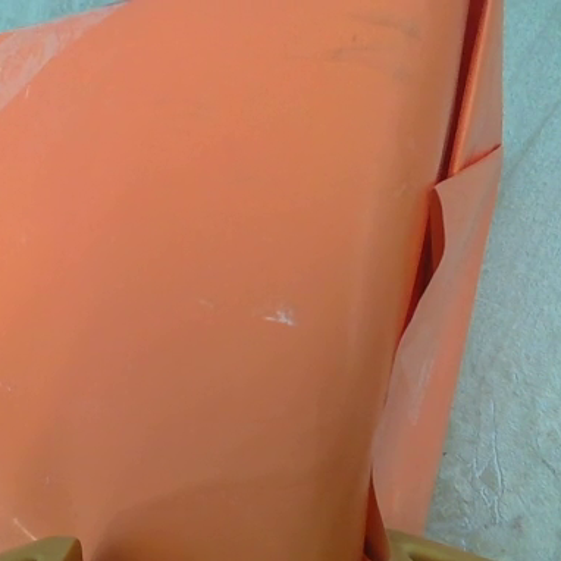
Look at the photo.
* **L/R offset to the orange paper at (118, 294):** 1.7 cm to the left
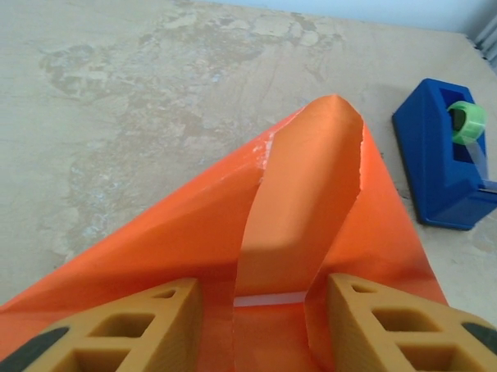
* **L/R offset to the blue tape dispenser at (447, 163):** 17.9 cm to the right
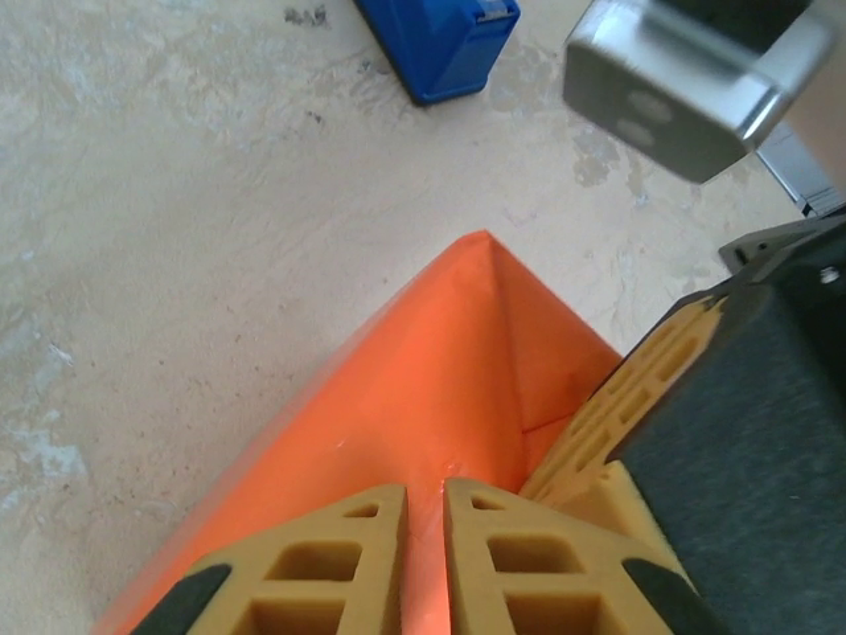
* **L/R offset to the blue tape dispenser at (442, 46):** 1.2 cm to the right
